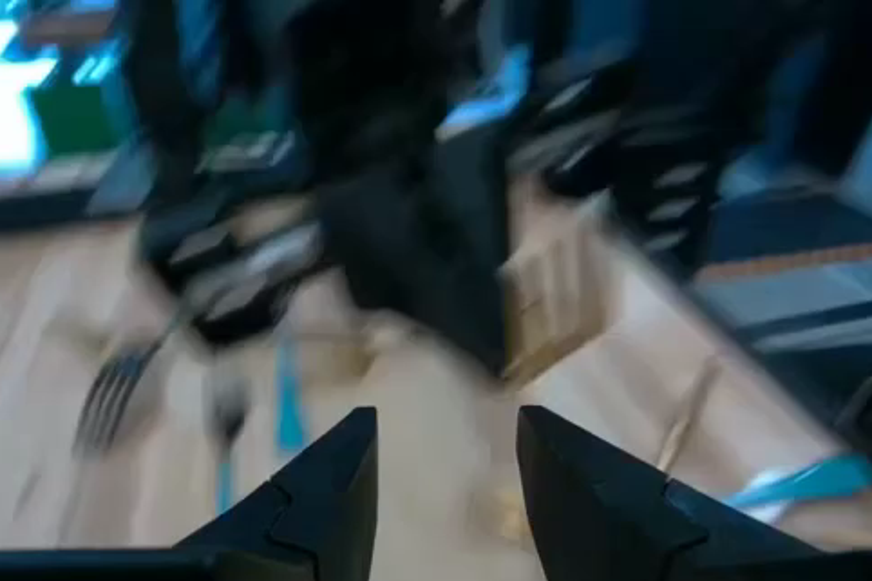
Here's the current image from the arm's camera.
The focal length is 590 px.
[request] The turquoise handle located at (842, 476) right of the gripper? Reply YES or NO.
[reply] YES
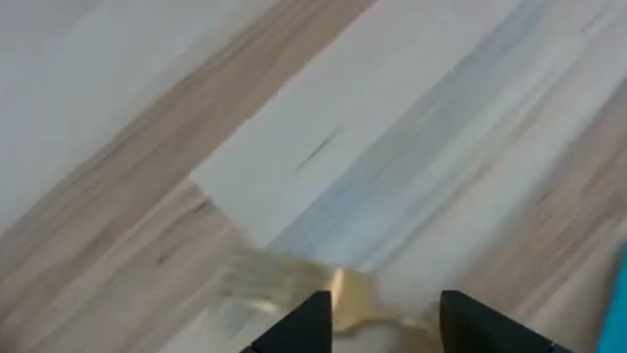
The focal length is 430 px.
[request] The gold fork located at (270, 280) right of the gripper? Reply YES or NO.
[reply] NO
